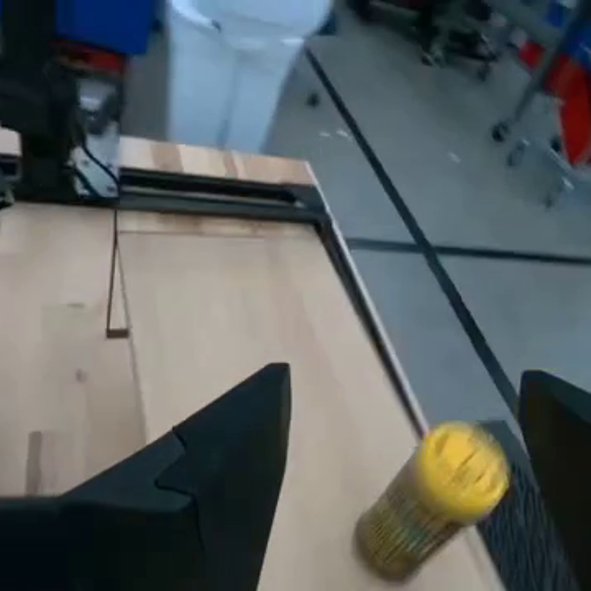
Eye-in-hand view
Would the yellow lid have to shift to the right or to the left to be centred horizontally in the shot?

left

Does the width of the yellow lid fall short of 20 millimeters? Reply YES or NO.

NO

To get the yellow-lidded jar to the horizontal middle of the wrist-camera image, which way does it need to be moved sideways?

left

